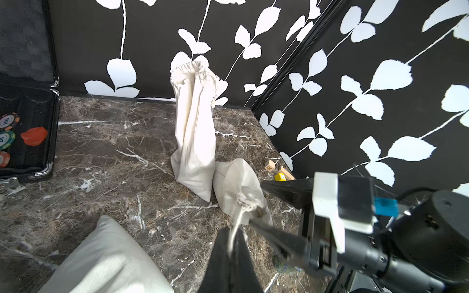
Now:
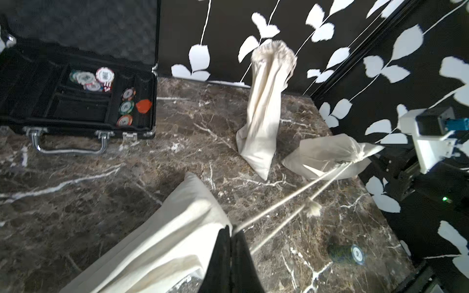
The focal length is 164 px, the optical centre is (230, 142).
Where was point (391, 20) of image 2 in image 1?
[304, 44]
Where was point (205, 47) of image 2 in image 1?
[127, 61]
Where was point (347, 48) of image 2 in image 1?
[275, 66]
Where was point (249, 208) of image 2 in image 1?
[189, 240]
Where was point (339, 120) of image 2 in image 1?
[276, 129]
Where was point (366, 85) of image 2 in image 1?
[293, 98]
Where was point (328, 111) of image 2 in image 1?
[266, 121]
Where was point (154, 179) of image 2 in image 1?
[49, 236]
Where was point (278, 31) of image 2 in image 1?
[208, 48]
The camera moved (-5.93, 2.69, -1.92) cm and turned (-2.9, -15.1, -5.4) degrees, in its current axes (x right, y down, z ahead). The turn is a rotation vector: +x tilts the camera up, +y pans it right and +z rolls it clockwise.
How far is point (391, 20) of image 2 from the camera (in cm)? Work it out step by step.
Same point in image 1: (304, 44)
Lens distortion: small, but non-square pixels can throw off triangulation
Estimated depth ≈ 62.2 cm
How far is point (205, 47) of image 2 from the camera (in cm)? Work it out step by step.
Same point in image 1: (127, 61)
Lens distortion: small, but non-square pixels can throw off triangulation
Estimated depth ≈ 53.3 cm
